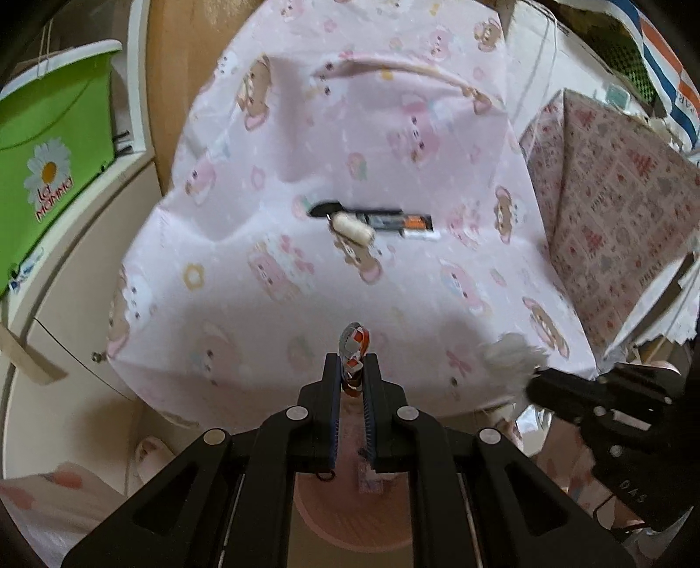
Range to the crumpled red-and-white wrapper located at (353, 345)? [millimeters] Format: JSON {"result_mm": 123}
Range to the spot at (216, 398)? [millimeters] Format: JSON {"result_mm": 177}
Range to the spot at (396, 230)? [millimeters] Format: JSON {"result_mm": 333}
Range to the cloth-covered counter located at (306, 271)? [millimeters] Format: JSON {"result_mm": 267}
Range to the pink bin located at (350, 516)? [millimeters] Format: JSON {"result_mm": 405}
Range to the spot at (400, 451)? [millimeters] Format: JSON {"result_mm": 66}
